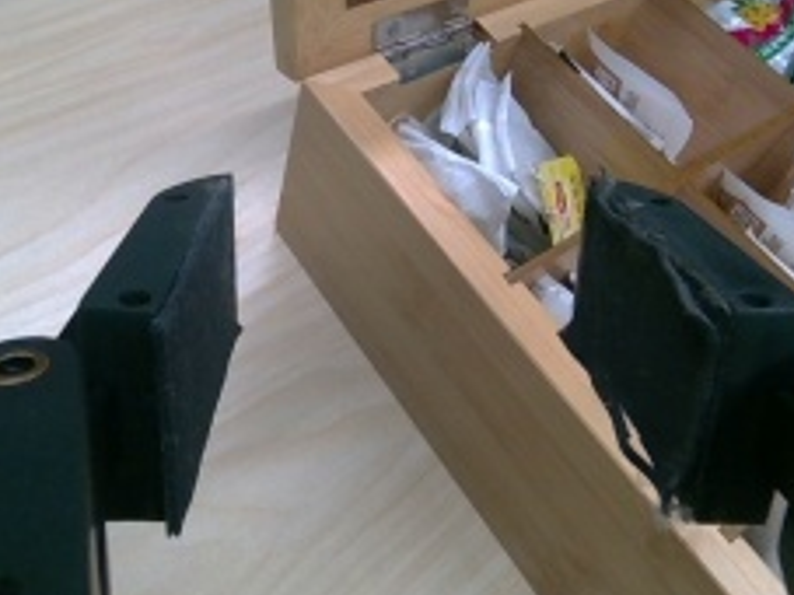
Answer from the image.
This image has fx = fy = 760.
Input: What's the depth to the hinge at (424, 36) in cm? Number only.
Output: 23.6
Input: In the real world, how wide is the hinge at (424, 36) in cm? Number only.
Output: 1.9
